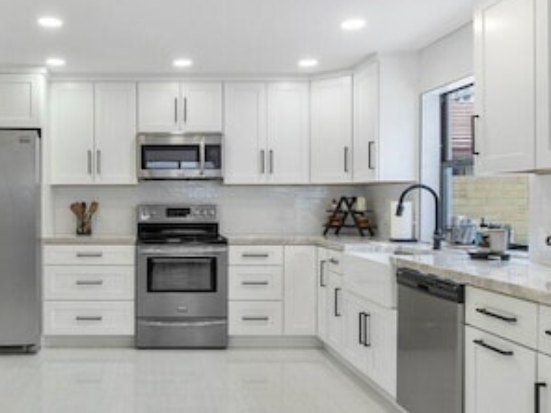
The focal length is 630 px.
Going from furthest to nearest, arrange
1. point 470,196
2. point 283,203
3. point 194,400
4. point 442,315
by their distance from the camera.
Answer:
1. point 283,203
2. point 470,196
3. point 194,400
4. point 442,315

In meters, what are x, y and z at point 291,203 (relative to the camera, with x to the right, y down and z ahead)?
(0.12, -0.03, 5.87)

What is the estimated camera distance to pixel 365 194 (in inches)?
233

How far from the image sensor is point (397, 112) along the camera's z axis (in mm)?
4961

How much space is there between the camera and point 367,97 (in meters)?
5.11

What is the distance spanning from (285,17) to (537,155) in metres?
1.63

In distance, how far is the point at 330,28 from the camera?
4.10m

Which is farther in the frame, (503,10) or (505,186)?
(505,186)

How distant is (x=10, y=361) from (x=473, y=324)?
3.33m

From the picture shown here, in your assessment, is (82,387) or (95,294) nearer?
(82,387)

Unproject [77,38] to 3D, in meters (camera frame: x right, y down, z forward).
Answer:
(-1.32, -1.13, 4.02)

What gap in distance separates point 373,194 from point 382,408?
7.79 feet

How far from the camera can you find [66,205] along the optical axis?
5.49 m

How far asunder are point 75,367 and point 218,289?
1.30 metres

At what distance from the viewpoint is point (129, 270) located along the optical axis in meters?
5.00

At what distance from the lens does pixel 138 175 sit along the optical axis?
17.1ft

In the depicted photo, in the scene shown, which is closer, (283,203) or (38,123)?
(38,123)

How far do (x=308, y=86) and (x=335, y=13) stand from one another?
180 centimetres

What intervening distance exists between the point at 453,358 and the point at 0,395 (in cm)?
262

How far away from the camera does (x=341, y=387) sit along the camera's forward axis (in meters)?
4.19

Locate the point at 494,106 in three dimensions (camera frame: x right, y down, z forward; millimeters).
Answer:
(1036, -485, 3249)

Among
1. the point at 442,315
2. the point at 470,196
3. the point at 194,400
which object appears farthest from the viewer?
the point at 470,196

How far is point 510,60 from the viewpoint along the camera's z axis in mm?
3104
